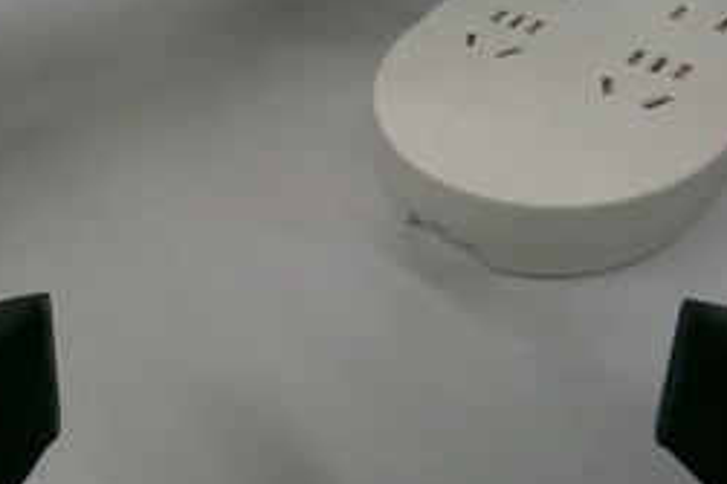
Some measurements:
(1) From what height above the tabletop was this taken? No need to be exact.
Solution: about 15 centimetres
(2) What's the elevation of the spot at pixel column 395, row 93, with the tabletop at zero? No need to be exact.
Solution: about 3 centimetres
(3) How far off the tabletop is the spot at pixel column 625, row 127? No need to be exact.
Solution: about 3 centimetres
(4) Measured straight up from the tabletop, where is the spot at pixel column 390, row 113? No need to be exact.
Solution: about 3 centimetres
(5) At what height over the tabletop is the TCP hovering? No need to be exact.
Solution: about 6 centimetres
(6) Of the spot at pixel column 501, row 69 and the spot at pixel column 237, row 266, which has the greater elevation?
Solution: the spot at pixel column 501, row 69
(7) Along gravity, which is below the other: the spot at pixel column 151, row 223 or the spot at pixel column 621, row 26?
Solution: the spot at pixel column 151, row 223
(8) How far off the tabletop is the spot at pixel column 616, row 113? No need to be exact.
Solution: about 3 centimetres
